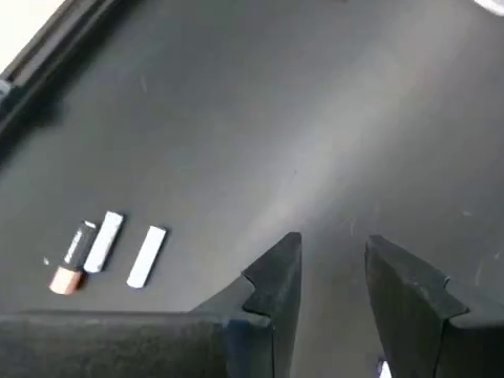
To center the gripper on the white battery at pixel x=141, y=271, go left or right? left
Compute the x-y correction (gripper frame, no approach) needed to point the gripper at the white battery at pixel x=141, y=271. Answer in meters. left by 0.117, then down by 0.070
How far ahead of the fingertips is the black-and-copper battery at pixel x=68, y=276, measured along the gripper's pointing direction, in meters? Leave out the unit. 0.091
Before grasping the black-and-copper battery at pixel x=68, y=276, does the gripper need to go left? yes
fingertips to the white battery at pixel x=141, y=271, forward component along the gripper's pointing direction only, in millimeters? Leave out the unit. 97
